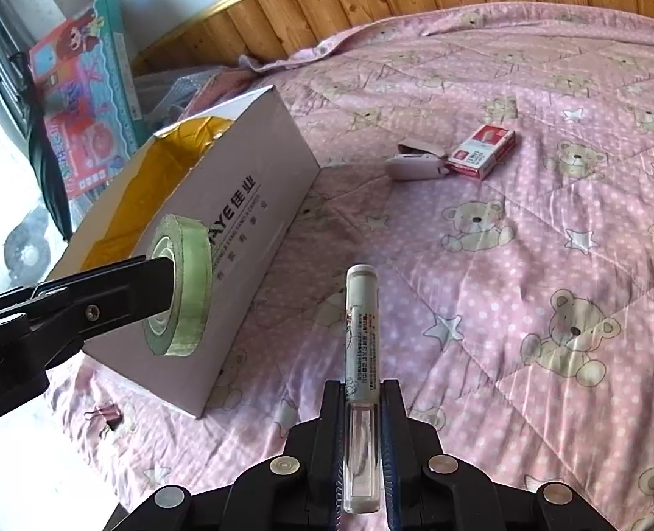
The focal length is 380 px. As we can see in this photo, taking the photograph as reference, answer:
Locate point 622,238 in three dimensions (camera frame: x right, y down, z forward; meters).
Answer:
(0.222, -0.026, 0.220)

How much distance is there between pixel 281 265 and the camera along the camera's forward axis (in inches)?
14.12

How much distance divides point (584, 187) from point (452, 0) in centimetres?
49.1

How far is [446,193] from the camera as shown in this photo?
325mm

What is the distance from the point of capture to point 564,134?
0.31 meters

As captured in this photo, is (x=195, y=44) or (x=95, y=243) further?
(x=195, y=44)

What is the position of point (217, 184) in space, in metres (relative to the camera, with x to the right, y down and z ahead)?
(-0.093, -0.069, 0.303)

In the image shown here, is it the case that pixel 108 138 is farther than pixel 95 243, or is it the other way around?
pixel 108 138

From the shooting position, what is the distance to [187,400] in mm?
274

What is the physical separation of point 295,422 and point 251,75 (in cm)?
79.9

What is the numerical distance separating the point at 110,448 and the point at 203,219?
0.25 metres

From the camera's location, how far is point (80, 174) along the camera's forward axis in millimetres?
819

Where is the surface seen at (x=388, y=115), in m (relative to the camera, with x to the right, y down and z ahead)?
(0.077, -0.197, 0.459)

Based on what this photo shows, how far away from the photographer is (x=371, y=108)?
0.49 metres

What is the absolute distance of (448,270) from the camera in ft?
0.89

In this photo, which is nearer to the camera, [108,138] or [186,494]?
[186,494]

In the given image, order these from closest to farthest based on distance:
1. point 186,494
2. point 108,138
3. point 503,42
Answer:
point 186,494
point 503,42
point 108,138

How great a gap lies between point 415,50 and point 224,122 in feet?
1.21

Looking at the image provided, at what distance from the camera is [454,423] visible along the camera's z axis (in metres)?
0.20

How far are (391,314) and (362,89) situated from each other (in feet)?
1.35

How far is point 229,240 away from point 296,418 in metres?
0.16

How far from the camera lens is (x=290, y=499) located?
0.07 metres

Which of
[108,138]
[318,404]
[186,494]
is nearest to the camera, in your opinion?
[186,494]
